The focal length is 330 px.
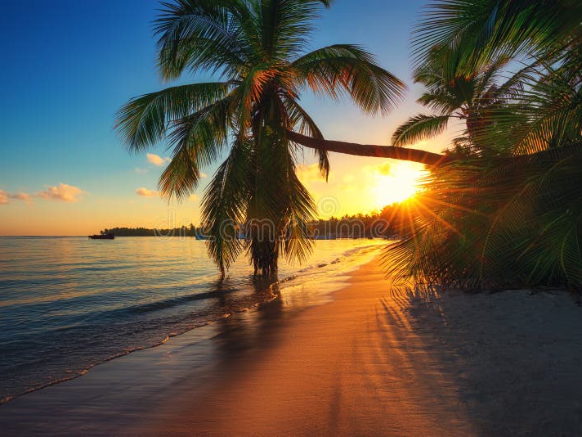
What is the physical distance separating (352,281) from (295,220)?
2.46m

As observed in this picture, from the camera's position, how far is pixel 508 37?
3314 mm

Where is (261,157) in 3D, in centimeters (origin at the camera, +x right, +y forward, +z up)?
(-81, 885, 163)

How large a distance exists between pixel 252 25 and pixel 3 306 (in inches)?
371

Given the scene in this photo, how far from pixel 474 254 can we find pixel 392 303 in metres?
1.46

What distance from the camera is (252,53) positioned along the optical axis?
9017 mm

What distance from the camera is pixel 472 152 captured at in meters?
5.30

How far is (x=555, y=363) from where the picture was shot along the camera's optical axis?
258 cm

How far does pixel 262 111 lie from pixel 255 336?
6.69 metres

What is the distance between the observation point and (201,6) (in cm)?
846

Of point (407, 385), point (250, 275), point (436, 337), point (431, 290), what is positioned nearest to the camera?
point (407, 385)

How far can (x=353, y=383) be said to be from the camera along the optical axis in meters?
2.54

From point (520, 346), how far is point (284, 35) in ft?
28.9

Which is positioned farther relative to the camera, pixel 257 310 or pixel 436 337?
pixel 257 310

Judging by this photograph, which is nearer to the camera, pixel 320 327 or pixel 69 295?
pixel 320 327

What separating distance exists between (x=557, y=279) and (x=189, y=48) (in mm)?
9671

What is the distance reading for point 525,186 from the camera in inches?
169

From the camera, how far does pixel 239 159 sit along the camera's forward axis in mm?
8715

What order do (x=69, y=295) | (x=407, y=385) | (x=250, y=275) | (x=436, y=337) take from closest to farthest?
(x=407, y=385)
(x=436, y=337)
(x=69, y=295)
(x=250, y=275)

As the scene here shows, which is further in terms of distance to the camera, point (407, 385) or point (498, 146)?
point (498, 146)

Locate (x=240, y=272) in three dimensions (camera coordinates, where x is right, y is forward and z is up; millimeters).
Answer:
(-2195, 14326, -2355)

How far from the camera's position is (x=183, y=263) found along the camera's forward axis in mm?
19694

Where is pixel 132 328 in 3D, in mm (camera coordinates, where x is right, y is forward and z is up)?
(-2627, 5400, -1822)
